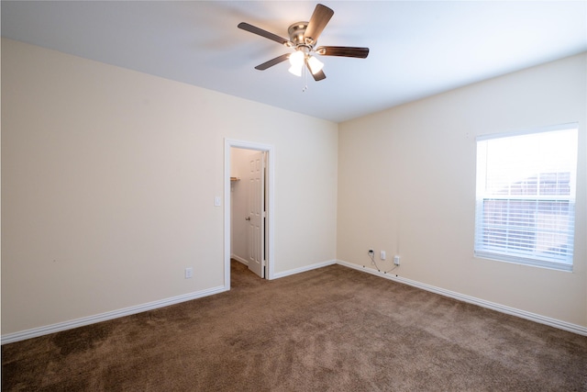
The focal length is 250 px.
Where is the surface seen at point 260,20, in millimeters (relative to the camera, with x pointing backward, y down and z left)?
(-1939, -1383, 264)

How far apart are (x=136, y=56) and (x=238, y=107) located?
1.32 meters

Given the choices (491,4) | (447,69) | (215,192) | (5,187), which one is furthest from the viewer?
(215,192)

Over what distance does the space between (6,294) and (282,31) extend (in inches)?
130

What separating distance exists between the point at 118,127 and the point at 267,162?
1.91 m

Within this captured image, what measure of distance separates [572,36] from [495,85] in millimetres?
756

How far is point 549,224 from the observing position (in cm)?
254

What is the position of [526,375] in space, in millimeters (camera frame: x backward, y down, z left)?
(-1851, 1347, -1752)

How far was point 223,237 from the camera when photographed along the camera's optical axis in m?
3.37

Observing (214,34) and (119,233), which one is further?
(119,233)

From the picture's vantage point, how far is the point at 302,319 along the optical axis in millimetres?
2633

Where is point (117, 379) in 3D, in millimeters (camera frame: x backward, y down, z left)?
(-1779, 1329, 1272)

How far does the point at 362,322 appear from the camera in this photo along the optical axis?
2.58 meters

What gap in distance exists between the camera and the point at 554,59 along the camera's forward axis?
2445 mm

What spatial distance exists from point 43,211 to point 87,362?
1406 mm

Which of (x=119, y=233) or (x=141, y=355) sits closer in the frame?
(x=141, y=355)

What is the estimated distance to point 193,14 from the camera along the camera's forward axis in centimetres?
187

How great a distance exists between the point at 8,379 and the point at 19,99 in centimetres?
225

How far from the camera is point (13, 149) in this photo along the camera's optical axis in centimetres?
217

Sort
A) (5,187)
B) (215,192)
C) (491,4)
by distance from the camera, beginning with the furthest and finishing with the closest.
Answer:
(215,192) > (5,187) > (491,4)

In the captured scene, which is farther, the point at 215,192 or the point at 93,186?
the point at 215,192

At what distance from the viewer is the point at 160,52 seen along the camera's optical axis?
237 centimetres

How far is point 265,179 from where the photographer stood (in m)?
3.88
